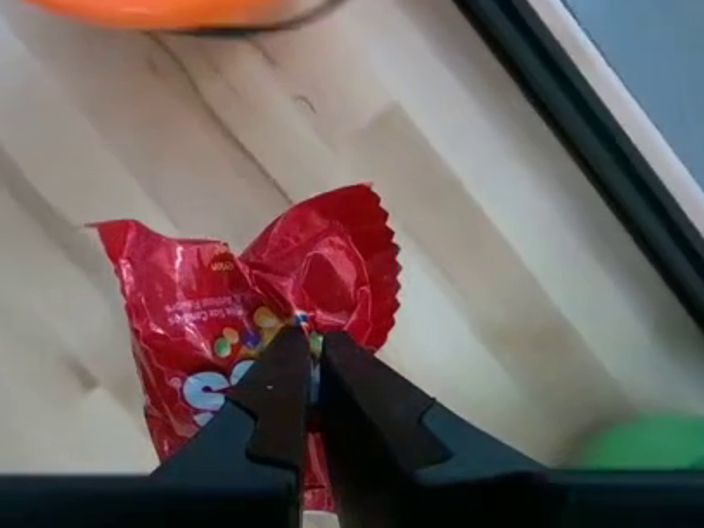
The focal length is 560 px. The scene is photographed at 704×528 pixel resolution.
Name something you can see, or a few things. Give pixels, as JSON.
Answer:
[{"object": "red candy packet", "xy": [260, 341]}]

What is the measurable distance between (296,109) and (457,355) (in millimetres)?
158

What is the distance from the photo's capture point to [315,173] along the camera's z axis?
29.7cm

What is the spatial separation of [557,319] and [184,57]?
24.3cm

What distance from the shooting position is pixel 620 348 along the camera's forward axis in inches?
12.90

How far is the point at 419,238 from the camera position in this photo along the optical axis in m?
0.307

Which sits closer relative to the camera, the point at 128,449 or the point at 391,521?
the point at 391,521

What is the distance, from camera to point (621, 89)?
0.309 m

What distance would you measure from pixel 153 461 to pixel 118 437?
24 mm

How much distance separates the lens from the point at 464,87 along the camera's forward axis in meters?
0.302

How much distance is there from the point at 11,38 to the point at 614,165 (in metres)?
0.314

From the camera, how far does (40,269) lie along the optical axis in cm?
28.2

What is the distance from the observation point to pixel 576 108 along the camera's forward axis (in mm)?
292

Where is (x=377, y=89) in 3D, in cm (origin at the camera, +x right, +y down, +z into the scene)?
(1.3, -9.1, 29.6)

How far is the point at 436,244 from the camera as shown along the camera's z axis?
0.309m

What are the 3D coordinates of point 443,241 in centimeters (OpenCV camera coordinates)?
(4.7, -1.2, 30.9)

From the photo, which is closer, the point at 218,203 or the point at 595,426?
the point at 218,203

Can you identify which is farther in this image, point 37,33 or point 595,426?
point 595,426
